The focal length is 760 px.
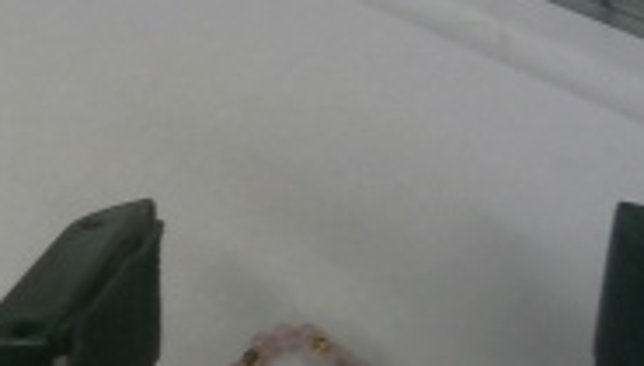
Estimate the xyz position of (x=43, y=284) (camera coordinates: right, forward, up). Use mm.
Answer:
(-29, 76, -10)

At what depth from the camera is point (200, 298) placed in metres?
0.15

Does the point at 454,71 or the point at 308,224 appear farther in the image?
the point at 454,71

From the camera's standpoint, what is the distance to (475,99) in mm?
176

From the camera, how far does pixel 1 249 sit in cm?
16.1

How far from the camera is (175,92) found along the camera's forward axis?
18.3 centimetres

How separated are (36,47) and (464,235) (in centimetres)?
11.9

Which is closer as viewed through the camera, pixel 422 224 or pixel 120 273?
pixel 120 273

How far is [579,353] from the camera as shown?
14.1 centimetres

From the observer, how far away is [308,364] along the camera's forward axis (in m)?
0.14

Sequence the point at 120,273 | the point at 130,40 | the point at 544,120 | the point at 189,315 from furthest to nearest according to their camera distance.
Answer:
the point at 130,40 → the point at 544,120 → the point at 189,315 → the point at 120,273

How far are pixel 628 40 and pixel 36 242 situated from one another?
5.68 inches

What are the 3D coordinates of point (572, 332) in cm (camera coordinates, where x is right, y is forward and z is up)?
(4.7, 14.3, -2.8)

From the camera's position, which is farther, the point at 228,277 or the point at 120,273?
the point at 228,277

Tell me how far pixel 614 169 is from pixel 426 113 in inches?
1.67

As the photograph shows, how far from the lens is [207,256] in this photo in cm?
15.7

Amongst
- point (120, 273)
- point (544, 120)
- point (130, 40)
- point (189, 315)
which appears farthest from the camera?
point (130, 40)

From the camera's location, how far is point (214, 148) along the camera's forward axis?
173 mm

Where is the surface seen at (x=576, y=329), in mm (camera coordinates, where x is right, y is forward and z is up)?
(48, 143, -28)

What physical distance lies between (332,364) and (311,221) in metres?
0.03

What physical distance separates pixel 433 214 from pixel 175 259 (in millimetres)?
55

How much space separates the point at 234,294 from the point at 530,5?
0.342 feet

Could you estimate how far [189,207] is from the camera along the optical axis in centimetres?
16.4
